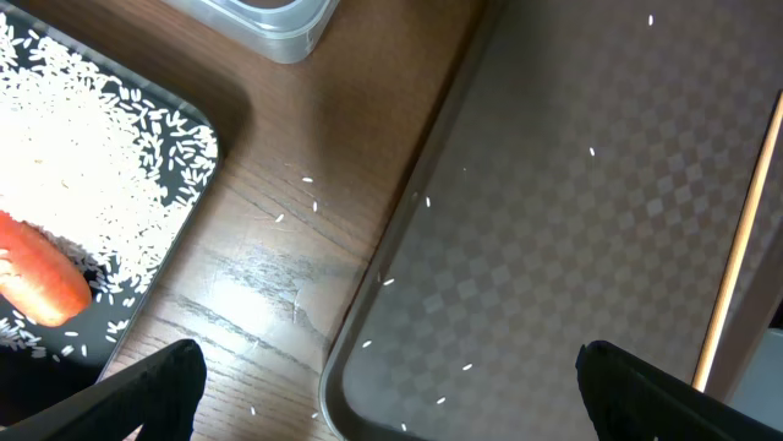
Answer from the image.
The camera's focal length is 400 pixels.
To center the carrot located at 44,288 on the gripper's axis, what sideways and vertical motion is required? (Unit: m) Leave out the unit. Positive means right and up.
(-0.18, -0.05)
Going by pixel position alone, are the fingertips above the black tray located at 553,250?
no
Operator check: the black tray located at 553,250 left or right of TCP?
right
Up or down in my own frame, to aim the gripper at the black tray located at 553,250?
down
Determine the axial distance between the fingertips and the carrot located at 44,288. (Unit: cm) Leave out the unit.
10
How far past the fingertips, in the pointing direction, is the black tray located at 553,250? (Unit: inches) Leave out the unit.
7
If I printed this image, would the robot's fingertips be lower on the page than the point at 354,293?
yes
